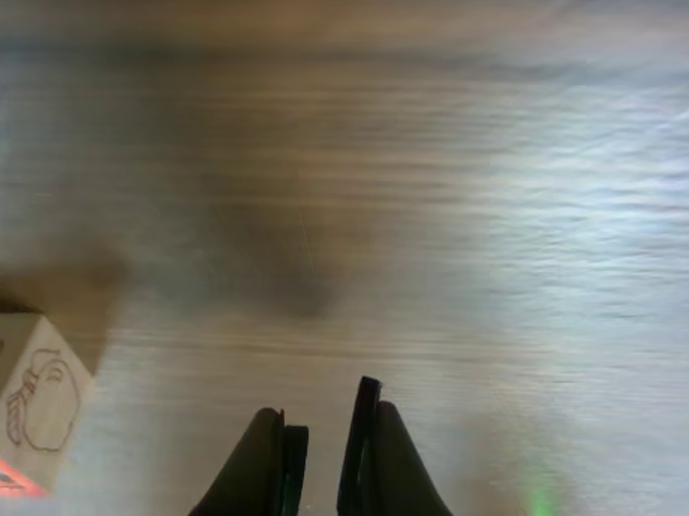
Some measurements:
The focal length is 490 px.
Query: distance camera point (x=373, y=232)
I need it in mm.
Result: About 93 mm
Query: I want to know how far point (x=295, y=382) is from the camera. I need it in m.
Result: About 0.132 m
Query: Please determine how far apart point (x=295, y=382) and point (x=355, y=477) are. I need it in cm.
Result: About 5.2 cm
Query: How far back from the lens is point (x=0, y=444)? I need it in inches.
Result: About 3.7 in
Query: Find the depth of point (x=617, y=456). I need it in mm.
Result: About 163 mm
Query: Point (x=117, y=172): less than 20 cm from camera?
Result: Yes
